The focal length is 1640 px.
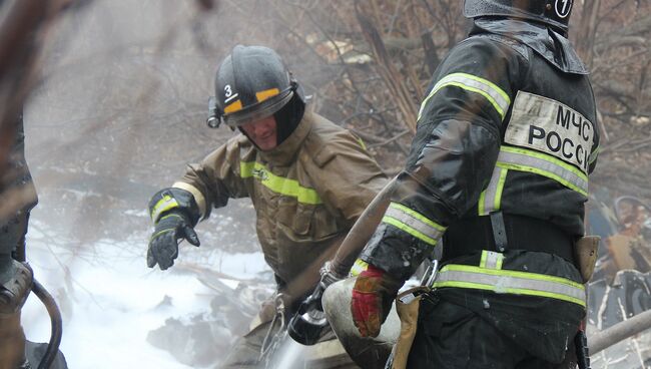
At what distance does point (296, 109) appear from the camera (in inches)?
272

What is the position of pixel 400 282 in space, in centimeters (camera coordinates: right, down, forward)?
(19, 25, 426)

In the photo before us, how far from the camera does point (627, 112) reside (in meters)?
14.3

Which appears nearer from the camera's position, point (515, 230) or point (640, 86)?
point (515, 230)

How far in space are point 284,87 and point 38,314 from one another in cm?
480

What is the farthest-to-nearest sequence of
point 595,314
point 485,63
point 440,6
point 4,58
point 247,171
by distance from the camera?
1. point 440,6
2. point 595,314
3. point 247,171
4. point 485,63
5. point 4,58

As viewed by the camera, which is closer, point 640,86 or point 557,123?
point 557,123

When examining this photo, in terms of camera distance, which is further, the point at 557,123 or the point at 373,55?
the point at 373,55

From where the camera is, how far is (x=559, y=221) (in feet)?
14.7

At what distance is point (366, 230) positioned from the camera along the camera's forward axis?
5.55 m

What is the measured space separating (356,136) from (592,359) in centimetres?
355

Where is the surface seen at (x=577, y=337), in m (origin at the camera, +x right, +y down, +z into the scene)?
(0.73, 0.44, 4.78)

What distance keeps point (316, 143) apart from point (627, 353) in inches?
149

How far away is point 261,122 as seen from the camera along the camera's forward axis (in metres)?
6.80

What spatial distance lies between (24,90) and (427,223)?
2.89 metres

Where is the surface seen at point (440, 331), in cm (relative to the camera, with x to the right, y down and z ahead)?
(31, 40, 445)

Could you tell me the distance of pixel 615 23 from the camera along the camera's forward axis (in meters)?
14.7

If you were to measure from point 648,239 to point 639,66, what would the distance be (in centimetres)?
214

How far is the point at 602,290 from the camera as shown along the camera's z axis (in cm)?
1171

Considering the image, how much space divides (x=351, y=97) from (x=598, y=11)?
10.4 ft

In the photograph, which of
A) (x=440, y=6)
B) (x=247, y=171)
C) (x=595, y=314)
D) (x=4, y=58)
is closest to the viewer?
(x=4, y=58)

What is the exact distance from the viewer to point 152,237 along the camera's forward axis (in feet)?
22.8

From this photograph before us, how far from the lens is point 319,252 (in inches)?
273
